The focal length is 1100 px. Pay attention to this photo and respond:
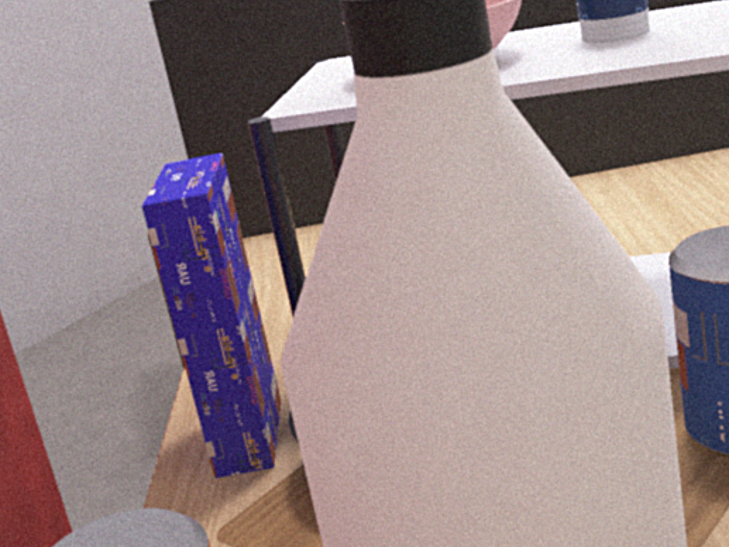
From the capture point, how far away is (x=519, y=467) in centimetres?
21.7

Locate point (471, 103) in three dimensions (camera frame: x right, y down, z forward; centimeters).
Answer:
(2.2, -3.4, 22.1)

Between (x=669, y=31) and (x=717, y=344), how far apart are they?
0.236 m

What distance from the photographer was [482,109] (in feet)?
0.731

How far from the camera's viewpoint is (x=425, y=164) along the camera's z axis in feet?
0.721

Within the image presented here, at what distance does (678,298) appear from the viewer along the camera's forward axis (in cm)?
57.6

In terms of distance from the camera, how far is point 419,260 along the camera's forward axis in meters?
0.218

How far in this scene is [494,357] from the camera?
214mm

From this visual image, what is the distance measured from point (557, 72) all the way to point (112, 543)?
388mm

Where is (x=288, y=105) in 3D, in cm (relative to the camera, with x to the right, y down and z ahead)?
(-4.9, -10.8, 70.4)

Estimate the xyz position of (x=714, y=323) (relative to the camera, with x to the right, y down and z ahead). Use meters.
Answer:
(0.179, 0.026, 0.559)

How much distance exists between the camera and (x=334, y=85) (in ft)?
2.415

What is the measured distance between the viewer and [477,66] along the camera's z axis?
221 millimetres

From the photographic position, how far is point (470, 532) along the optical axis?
223 millimetres
